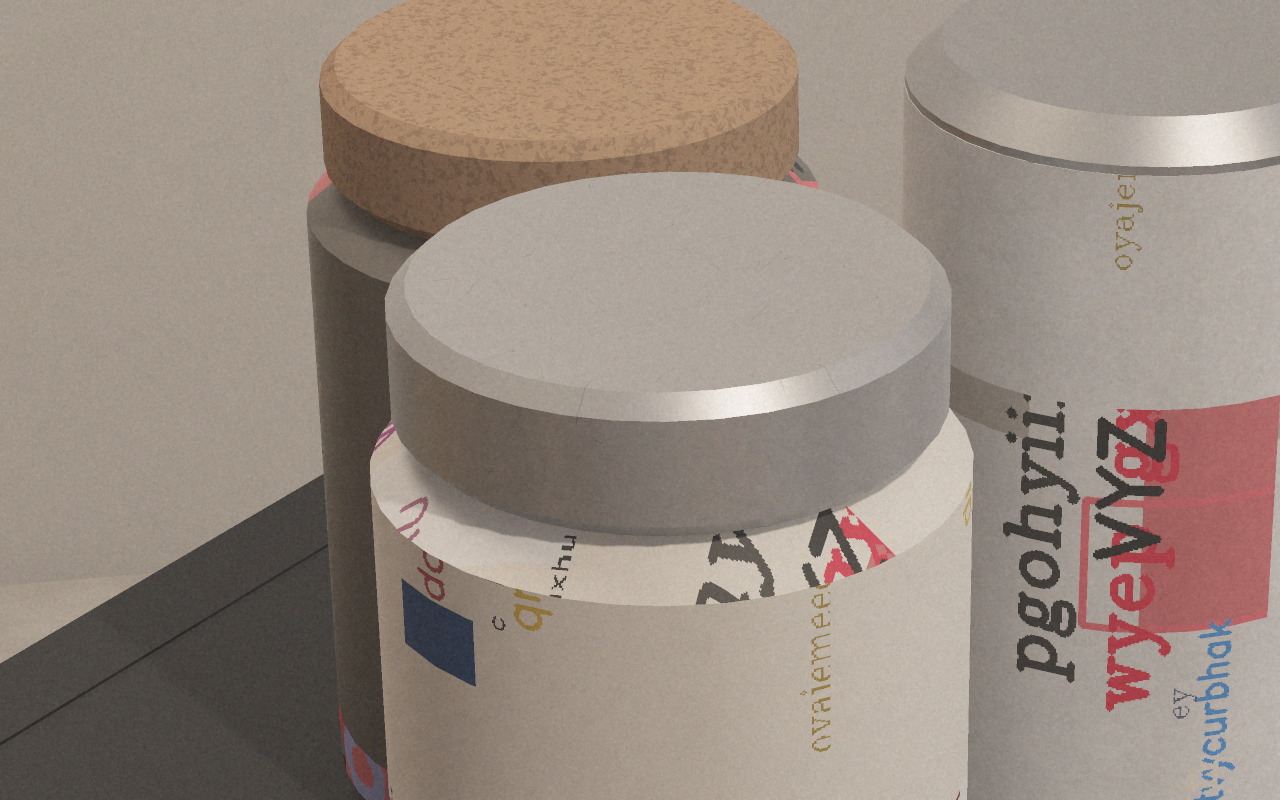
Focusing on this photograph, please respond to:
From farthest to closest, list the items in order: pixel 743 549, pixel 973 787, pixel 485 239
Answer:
pixel 973 787
pixel 485 239
pixel 743 549

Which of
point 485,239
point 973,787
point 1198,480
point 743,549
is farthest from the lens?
point 973,787

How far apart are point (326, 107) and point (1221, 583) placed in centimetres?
13.4

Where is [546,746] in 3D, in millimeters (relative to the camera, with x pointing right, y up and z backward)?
(-9, -33, -371)

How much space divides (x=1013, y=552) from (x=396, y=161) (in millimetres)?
98

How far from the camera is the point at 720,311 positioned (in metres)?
0.371

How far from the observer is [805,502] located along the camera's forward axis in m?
0.362

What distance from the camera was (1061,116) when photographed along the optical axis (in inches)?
15.98

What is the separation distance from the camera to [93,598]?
2.919 metres

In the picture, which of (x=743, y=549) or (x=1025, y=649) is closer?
(x=743, y=549)

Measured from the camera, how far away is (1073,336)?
412mm

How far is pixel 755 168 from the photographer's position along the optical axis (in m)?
0.483

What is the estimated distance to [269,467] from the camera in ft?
9.602

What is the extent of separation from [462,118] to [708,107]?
0.030m

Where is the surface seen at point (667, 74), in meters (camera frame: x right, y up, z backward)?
(0.003, 0.041, -0.489)

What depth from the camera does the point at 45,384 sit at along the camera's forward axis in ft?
9.419

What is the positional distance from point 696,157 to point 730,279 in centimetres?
9.9

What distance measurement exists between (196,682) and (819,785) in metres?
0.211

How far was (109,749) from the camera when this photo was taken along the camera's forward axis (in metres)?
0.552

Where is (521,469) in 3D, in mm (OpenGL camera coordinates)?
(-11, -6, -362)

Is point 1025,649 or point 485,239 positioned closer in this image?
point 485,239

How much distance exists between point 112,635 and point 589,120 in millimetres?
145

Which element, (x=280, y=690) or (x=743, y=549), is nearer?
(x=743, y=549)
